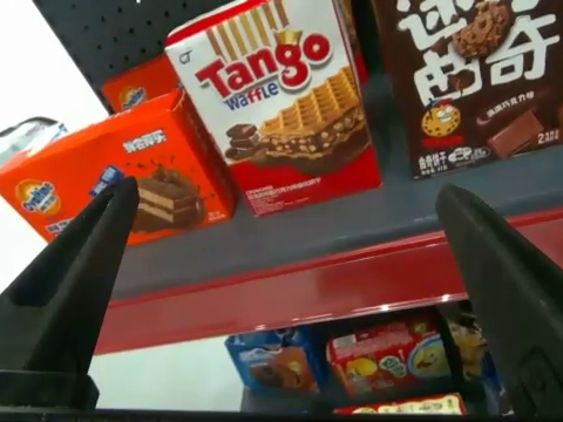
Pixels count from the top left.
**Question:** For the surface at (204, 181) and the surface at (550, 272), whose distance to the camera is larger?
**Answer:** surface at (204, 181)

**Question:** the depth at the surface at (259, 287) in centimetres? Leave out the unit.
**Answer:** 25.4

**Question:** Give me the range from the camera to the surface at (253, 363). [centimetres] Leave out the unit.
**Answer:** 63.0

